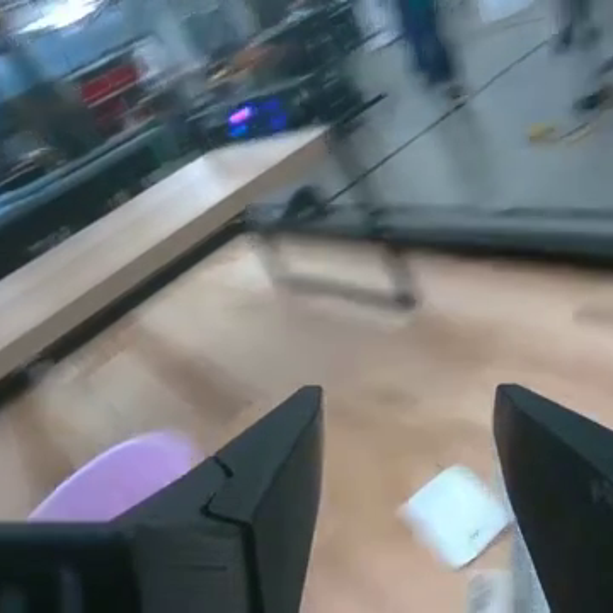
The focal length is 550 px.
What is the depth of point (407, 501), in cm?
27.8
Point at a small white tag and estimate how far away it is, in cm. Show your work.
Position in the image: (453, 513)
Opposite edges: (424, 544), (486, 489)
Size in pixels = sqrt((486 - 424)^2 + (544 - 489)^2) = 83 px
Actual size: about 3.9 cm
Depth = focal length * actual size / size in pixels = 550 * 3.9 / 83 = 25.8 cm
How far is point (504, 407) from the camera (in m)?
0.102
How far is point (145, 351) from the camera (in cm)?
58.1
